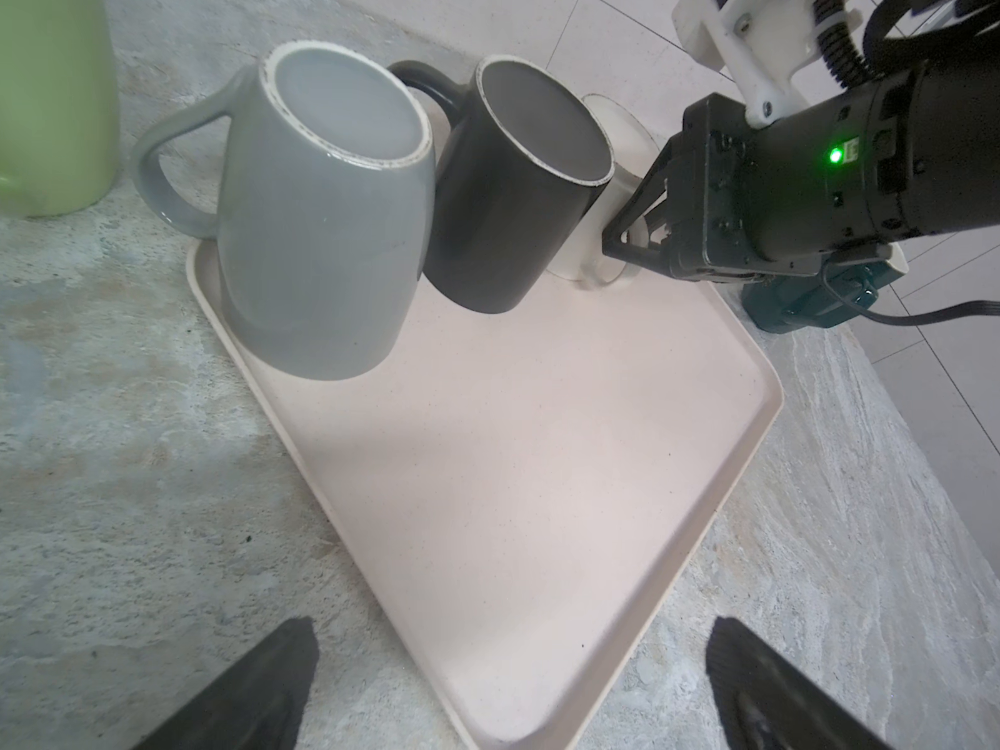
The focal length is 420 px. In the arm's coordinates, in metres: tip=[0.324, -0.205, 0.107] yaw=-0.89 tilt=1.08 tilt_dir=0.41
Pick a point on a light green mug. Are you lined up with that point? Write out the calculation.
Light green mug: pixel (25, 100)
Where the gripper would land if it went straight down: (397, 658)
Error right in the image ≈ -0.155 m
Error up in the image ≈ 0.145 m
Image right, in the arm's axes = (cos(yaw), sin(yaw)) = (cos(-0.89), sin(-0.89)) = (0.629, -0.777)
Image up, in the arm's axes = (-sin(yaw), cos(yaw)) = (0.777, 0.629)
Move = error right × image right + error up × image up = -0.155 × (0.629, -0.777) + 0.145 × (0.777, 0.629) = (0.015, 0.212) m
Target = tip + move = (0.324, -0.205) + (0.015, 0.212) = (0.339, 0.007) m
Length of the move = √(0.015² + 0.212²) = 0.213 m
Lined up (within 0.02 m)? 0.213 ≥ 0.02, so no
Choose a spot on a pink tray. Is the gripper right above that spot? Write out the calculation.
Pink tray: pixel (521, 470)
Where the gripper would land if it went straight down: (397, 658)
Error right in the image ≈ 0.056 m
Error up in the image ≈ 0.083 m
Image right, in the arm's axes = (cos(yaw), sin(yaw)) = (cos(-0.89), sin(-0.89)) = (0.629, -0.777)
Image up, in the arm's axes = (-sin(yaw), cos(yaw)) = (0.777, 0.629)
Move = error right × image right + error up × image up = 0.056 × (0.629, -0.777) + 0.083 × (0.777, 0.629) = (0.100, 0.009) m
Target = tip + move = (0.324, -0.205) + (0.100, 0.009) = (0.424, -0.196) m
Length of the move = √(0.100² + 0.009²) = 0.100 m
Lined up (within 0.02 m)? 0.100 ≥ 0.02, so no
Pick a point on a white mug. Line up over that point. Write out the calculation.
White mug: pixel (579, 264)
Where the gripper would land if it went straight down: (397, 658)
Error right in the image ≈ 0.096 m
Error up in the image ≈ 0.233 m
Image right, in the arm's axes = (cos(yaw), sin(yaw)) = (cos(-0.89), sin(-0.89)) = (0.629, -0.777)
Image up, in the arm's axes = (-sin(yaw), cos(yaw)) = (0.777, 0.629)
Move = error right × image right + error up × image up = 0.096 × (0.629, -0.777) + 0.233 × (0.777, 0.629) = (0.241, 0.072) m
Target = tip + move = (0.324, -0.205) + (0.241, 0.072) = (0.565, -0.133) m
Length of the move = √(0.241² + 0.072²) = 0.252 m
Lined up before the move (within 0.02 m)? 0.252 ≥ 0.02, so no
